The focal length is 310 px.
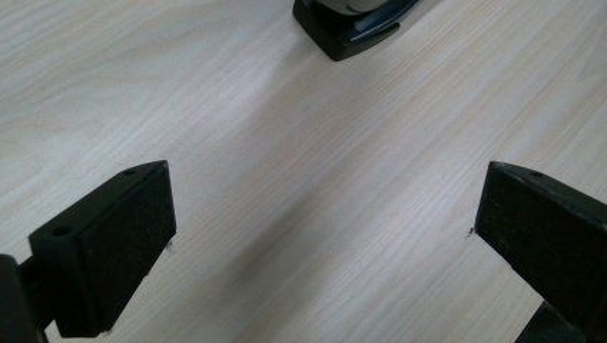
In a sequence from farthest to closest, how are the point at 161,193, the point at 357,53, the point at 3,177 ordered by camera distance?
the point at 357,53
the point at 3,177
the point at 161,193

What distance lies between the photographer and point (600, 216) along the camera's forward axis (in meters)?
0.063

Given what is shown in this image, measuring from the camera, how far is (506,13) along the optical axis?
0.704 ft

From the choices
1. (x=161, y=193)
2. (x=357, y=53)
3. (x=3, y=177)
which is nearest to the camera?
(x=161, y=193)

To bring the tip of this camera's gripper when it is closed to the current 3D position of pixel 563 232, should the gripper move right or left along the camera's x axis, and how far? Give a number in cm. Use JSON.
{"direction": "right", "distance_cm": 4.7}

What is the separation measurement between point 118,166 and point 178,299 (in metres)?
0.072

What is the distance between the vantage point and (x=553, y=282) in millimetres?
70

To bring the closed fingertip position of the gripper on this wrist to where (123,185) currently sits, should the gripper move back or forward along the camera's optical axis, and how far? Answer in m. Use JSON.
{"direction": "back", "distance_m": 0.036}

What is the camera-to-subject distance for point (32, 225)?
14.4 cm

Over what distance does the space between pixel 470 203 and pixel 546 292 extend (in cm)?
11.4

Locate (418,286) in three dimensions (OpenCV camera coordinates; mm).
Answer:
(61, 61, 164)

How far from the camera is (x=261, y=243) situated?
157 millimetres

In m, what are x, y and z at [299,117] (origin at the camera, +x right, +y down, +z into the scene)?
(-0.002, -0.030, 0.175)

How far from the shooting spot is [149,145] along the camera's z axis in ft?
0.526

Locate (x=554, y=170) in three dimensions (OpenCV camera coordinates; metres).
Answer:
(0.157, -0.001, 0.192)

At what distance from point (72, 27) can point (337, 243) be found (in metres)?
0.185

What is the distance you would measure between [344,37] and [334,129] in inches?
2.05

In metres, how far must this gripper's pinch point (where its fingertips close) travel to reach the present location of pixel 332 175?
0.059

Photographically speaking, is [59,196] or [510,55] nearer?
[59,196]

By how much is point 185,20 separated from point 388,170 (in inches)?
5.73

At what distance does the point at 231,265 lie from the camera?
0.153 metres

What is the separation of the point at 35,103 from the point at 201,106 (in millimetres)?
82

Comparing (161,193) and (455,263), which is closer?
(161,193)

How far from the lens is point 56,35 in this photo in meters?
0.166

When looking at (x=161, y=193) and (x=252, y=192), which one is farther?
(x=252, y=192)

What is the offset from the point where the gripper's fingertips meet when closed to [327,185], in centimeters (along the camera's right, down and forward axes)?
(0.3, 0.5, 5.7)

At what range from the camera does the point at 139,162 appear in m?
0.158
